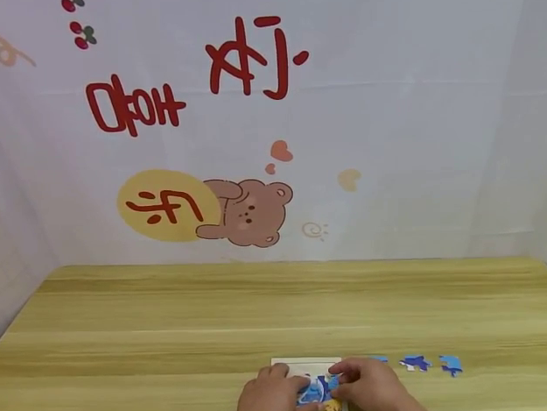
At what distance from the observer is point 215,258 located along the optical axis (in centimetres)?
82.9

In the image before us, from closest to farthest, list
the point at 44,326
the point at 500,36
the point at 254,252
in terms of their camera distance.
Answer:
1. the point at 500,36
2. the point at 44,326
3. the point at 254,252

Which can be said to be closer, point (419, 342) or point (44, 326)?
point (419, 342)

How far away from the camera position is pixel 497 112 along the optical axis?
0.652 meters

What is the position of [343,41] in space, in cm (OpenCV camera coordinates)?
(9.9, -25.6, 59.2)

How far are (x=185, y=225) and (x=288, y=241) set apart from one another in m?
0.201

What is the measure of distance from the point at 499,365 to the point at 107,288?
2.247 feet

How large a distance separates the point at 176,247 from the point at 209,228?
8.6cm

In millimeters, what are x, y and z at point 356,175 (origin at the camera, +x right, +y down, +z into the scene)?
(148, -60, 729)

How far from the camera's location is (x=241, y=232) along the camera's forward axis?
0.786 metres

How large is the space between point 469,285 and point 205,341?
0.495m

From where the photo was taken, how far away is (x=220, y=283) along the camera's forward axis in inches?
30.68

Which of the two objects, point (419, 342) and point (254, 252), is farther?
point (254, 252)

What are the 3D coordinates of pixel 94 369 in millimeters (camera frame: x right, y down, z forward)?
(-272, 277, 624)

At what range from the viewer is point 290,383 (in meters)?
0.510

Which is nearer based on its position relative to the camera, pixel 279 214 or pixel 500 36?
pixel 500 36

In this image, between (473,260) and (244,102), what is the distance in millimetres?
562

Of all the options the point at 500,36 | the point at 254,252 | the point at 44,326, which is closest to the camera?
the point at 500,36

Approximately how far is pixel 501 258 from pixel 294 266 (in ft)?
1.398

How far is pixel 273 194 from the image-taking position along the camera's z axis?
74.0 cm

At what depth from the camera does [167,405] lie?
57.1 centimetres

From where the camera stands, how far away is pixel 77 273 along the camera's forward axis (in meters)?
0.805

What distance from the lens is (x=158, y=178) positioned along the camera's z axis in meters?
0.715
